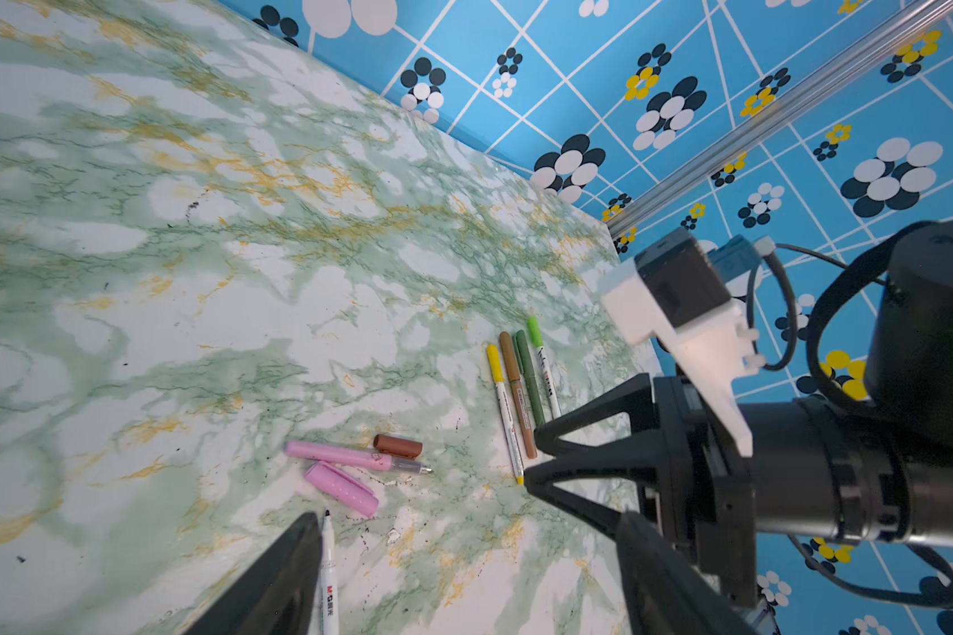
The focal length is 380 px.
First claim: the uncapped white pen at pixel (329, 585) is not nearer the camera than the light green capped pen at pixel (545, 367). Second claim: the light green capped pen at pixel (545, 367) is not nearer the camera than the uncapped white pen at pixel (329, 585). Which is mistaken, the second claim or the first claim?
the first claim
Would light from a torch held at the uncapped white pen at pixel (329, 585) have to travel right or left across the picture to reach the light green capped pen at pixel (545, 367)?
right
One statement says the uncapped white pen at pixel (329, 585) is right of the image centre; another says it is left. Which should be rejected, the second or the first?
the first
